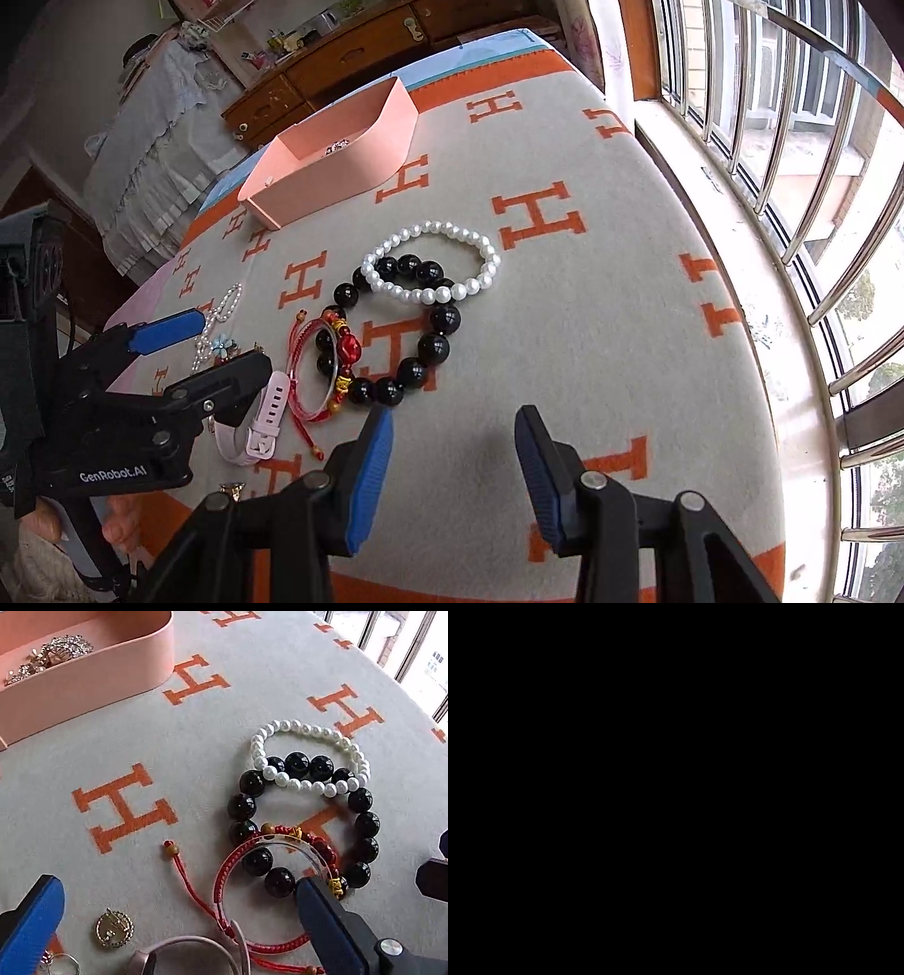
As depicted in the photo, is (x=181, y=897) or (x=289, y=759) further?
(x=289, y=759)

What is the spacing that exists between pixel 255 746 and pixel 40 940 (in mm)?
150

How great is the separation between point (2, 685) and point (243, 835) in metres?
0.231

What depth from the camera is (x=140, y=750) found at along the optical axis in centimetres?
19.1

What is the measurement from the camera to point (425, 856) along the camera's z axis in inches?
6.87

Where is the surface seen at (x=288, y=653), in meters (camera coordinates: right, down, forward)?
(0.058, -0.117, 0.251)

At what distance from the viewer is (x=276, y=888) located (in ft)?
0.497

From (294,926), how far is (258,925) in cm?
1.9

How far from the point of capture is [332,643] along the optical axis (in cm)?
26.7

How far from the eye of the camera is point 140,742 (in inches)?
7.67

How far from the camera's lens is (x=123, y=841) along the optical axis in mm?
163

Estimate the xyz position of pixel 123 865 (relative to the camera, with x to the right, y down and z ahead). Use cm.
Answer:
(-5.1, 3.8, 15.7)

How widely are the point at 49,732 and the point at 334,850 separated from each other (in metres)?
0.198

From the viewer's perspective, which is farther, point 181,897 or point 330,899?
point 181,897

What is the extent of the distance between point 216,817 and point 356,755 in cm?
10.4

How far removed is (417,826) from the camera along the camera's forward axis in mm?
184

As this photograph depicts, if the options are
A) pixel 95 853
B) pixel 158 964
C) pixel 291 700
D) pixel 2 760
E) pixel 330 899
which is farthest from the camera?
pixel 291 700

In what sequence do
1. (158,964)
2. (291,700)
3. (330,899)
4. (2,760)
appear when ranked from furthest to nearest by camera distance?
(291,700) > (2,760) > (158,964) > (330,899)

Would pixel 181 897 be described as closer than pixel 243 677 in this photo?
Yes

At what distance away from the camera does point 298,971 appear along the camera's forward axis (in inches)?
5.46

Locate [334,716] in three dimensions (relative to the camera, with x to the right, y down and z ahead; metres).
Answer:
(0.082, -0.055, 0.220)

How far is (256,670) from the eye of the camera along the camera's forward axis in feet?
0.774

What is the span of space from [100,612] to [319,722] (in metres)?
0.224
